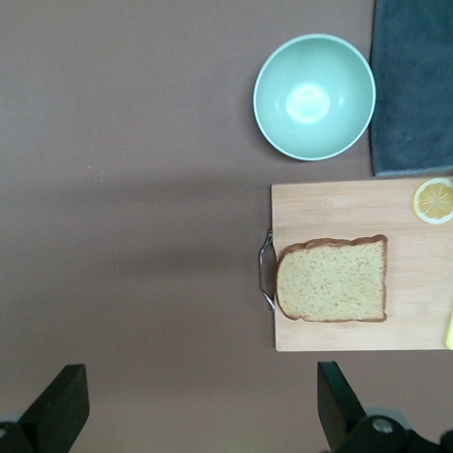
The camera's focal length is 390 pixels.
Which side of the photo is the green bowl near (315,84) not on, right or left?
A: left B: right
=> A
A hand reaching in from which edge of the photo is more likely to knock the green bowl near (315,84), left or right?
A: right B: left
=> A
